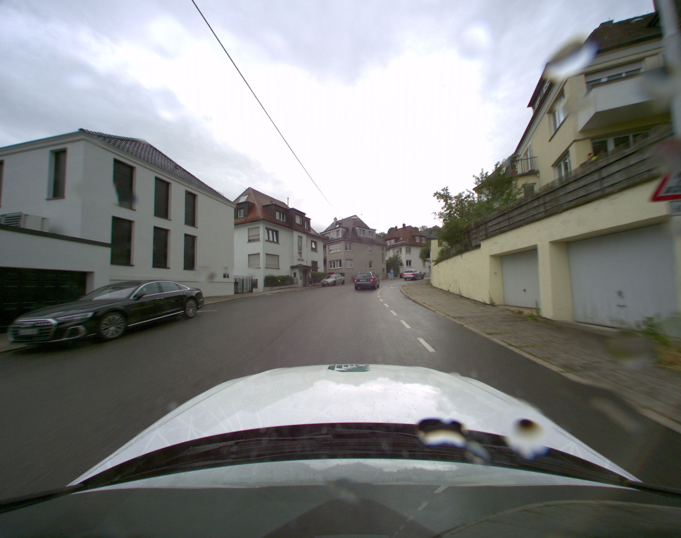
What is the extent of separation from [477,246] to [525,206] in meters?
3.39

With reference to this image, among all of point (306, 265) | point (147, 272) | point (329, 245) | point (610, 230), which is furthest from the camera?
point (329, 245)

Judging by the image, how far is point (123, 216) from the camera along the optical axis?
12810 mm

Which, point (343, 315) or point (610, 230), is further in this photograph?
point (343, 315)

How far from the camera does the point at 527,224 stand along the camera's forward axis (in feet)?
26.0

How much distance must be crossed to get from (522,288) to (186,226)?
18.6 m

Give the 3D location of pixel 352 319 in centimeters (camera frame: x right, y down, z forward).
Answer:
(24, 162, 795)

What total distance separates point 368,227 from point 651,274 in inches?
1939

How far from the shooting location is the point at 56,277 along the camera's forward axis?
9348 mm

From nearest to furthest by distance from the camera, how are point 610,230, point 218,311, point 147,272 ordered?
point 610,230 → point 218,311 → point 147,272

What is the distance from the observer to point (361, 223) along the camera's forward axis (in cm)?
5258

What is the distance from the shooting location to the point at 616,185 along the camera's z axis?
551 cm

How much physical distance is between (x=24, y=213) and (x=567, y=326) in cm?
1890

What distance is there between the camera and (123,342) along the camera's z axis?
6181 millimetres

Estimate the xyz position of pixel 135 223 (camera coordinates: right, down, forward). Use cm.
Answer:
(-1102, -229, 1339)

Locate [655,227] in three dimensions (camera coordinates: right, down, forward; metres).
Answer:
(6.02, -0.77, 4.94)

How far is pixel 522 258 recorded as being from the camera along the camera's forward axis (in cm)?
880

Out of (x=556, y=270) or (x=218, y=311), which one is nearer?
(x=556, y=270)

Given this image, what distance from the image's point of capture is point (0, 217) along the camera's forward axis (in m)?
12.2

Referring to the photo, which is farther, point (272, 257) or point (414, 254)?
point (414, 254)

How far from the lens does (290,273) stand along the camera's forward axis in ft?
107

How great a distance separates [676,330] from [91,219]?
61.2 feet

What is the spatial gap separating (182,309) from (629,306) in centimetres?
1247
